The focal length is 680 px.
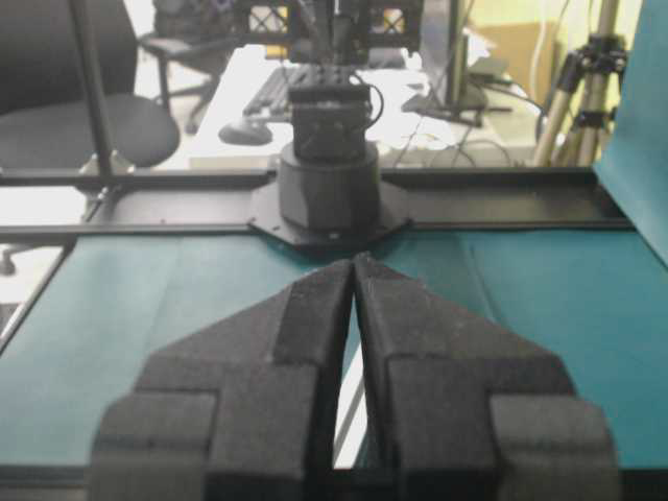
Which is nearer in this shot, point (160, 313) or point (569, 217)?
point (160, 313)

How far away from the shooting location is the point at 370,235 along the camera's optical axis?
780mm

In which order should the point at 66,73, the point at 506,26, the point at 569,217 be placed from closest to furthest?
the point at 569,217
the point at 66,73
the point at 506,26

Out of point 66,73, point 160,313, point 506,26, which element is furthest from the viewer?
point 506,26

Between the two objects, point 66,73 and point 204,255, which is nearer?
point 204,255

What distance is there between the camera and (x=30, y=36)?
1560 mm

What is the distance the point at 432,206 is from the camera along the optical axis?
88.8 centimetres

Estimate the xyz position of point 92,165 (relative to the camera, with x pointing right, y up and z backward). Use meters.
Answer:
(-0.334, 0.133, -0.953)

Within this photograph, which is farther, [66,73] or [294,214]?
[66,73]

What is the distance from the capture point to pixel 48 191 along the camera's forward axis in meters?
0.901

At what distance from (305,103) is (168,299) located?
0.821 feet

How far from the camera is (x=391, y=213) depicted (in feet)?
2.718

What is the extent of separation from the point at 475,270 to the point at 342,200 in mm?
166

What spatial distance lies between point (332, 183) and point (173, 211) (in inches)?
9.05

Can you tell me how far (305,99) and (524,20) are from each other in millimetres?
2065

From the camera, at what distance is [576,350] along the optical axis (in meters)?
0.625

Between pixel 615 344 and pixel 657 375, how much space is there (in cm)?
4.8

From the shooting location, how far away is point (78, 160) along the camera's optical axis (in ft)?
4.336

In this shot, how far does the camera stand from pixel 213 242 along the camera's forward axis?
0.787 m

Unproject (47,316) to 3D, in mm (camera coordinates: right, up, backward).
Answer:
(-272, -55, -654)

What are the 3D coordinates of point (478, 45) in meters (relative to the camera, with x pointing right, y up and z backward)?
(0.553, 0.799, -2.520)

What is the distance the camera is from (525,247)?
0.794 metres

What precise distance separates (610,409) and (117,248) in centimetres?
53.5
